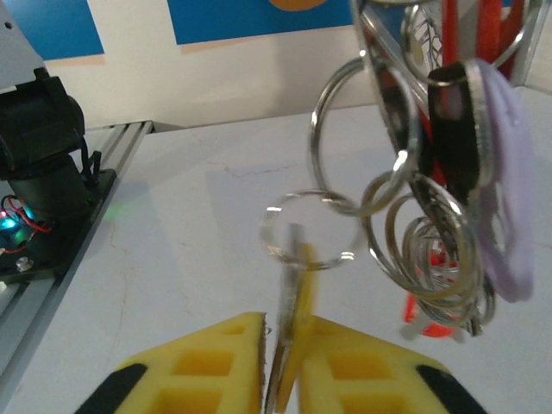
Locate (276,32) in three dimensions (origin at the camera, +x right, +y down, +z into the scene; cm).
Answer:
(0.4, -30.6, 59.1)

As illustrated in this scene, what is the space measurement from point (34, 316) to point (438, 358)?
11.74 inches

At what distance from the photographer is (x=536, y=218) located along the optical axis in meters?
0.314

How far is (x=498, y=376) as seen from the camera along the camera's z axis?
0.645 feet

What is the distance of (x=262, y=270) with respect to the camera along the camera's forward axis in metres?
0.287

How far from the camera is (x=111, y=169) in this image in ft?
1.507

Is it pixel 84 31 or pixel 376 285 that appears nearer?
pixel 376 285

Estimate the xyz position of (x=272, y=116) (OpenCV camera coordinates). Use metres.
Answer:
(-0.004, -0.179, 0.673)

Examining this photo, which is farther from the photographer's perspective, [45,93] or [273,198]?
[273,198]

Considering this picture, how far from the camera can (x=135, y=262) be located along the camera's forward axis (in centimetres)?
31.0

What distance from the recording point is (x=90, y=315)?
10.33 inches

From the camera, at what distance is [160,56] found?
1.928 feet

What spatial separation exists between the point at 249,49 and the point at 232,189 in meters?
0.324

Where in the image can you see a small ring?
[267, 233]

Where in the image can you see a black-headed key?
(453, 129)

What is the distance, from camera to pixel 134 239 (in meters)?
0.339

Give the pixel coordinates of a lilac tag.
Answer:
[509, 198]

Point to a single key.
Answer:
[288, 297]

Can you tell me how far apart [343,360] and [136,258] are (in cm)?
28.3

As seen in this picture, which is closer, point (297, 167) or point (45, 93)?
point (45, 93)

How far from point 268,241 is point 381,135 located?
289mm
